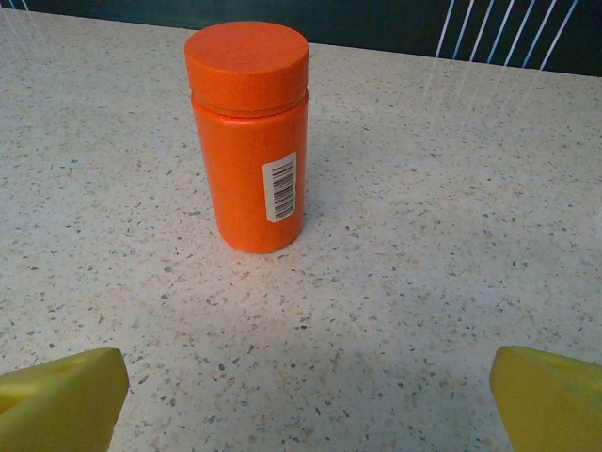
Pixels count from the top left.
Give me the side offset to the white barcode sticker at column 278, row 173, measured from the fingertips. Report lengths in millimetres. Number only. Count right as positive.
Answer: -13
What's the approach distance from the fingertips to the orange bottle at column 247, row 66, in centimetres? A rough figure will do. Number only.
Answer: 8
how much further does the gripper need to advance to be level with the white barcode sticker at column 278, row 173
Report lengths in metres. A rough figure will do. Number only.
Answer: 0.10
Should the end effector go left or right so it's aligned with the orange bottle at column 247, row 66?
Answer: left
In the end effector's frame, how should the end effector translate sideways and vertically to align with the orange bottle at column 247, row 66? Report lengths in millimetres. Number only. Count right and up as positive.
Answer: -22, 66
